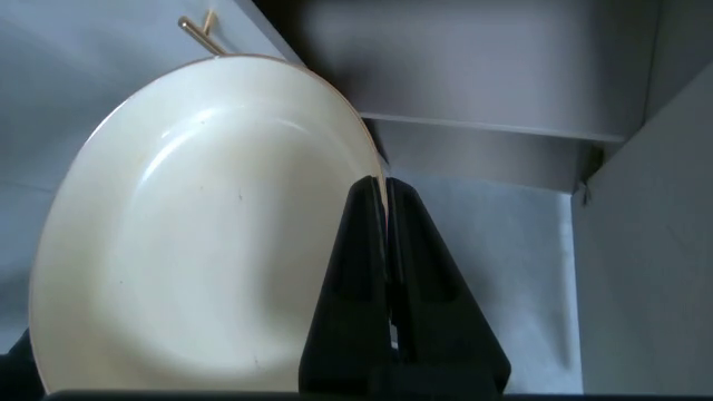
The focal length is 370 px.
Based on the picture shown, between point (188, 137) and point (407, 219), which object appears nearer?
point (407, 219)

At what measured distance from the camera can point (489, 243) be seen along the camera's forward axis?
81.1cm

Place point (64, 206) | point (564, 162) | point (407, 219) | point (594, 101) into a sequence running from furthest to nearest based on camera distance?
point (564, 162) > point (594, 101) > point (64, 206) > point (407, 219)

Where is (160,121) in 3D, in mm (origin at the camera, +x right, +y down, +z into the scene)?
(-82, -33, 154)

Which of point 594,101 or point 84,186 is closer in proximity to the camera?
point 84,186

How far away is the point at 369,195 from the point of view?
107mm

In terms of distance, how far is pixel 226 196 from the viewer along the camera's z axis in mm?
153

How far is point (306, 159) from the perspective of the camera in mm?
144

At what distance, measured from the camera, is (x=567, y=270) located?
751 millimetres

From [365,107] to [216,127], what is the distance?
15.58 inches

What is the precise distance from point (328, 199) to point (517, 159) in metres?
0.637

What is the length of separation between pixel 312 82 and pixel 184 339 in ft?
0.360

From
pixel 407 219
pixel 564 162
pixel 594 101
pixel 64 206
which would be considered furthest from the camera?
pixel 564 162

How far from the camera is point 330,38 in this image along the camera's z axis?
572 millimetres

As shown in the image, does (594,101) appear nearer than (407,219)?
No

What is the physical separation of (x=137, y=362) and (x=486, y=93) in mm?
467

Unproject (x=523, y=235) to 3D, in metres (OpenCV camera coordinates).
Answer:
(0.367, 0.081, 0.788)

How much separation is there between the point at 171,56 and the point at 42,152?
359 mm

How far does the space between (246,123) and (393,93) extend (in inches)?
15.70

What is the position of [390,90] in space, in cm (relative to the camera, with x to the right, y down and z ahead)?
(5.2, -15.5, 52.2)

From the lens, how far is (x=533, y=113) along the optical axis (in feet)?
1.469

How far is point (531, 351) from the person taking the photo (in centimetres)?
76.4

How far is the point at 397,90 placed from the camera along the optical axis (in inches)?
20.42
